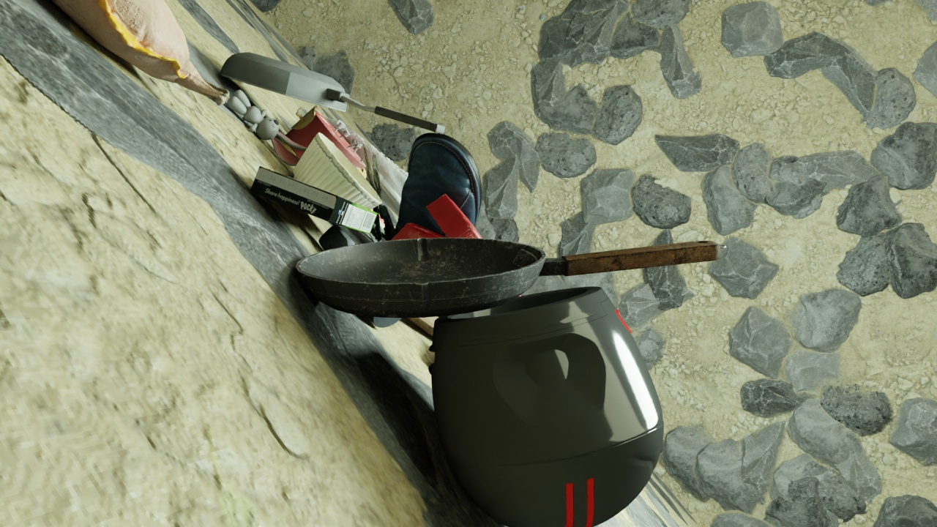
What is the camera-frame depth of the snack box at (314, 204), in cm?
68.2
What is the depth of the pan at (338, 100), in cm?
92.1
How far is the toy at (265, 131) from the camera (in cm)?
84.0
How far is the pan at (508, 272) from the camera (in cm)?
56.1
